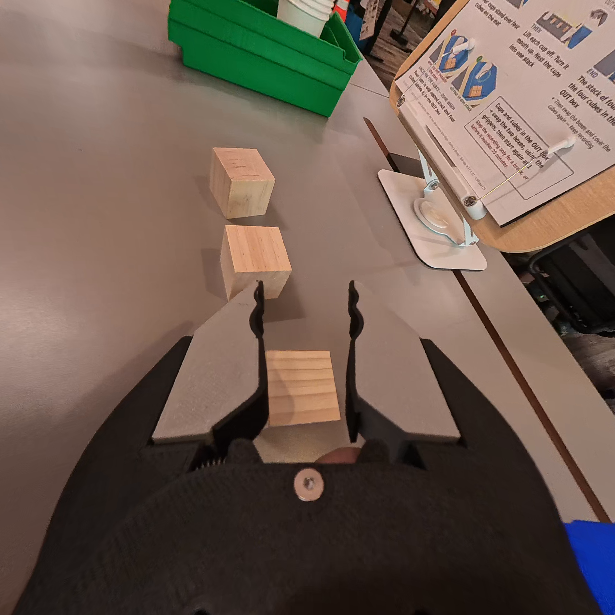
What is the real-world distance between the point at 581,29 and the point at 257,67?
40.9 centimetres

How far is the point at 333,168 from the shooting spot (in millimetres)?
434

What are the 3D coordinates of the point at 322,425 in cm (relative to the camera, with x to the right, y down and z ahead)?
(1.3, 10.3, 22.5)

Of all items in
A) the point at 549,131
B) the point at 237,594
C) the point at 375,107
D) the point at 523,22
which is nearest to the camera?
the point at 237,594

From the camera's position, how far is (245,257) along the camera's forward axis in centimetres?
21.9

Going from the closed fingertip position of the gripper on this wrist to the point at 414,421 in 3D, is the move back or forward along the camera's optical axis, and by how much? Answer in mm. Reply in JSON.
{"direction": "back", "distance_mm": 87}

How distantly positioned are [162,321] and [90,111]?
0.281 meters

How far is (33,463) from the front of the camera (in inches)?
6.02

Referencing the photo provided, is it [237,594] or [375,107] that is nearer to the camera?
[237,594]

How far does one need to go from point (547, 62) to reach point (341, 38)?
392 mm

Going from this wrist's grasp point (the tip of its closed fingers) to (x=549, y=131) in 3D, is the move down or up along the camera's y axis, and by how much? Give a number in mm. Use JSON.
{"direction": "up", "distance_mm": 162}

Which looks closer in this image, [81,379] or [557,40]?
[81,379]

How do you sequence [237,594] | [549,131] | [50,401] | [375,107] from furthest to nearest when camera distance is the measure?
[375,107] > [549,131] > [50,401] > [237,594]

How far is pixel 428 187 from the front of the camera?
0.494 meters

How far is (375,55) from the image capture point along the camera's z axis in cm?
371.5

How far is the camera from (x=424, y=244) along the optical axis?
417 millimetres

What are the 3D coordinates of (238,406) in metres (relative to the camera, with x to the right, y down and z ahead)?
(-0.018, 0.026, 0.068)

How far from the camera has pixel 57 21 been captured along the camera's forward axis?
351mm

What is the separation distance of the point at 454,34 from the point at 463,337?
15.53 inches

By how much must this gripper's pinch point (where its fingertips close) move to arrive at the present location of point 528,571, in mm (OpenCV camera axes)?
(35, 55, -113)

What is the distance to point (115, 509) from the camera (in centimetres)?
4.9

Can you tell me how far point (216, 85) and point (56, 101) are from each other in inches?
9.04

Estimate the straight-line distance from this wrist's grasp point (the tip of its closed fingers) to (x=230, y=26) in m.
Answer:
0.466

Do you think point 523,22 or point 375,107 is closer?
point 523,22

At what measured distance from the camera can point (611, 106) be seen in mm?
231

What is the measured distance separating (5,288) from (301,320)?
23.0cm

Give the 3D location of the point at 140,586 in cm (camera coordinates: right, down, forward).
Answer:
(-2.5, 4.1, 3.8)
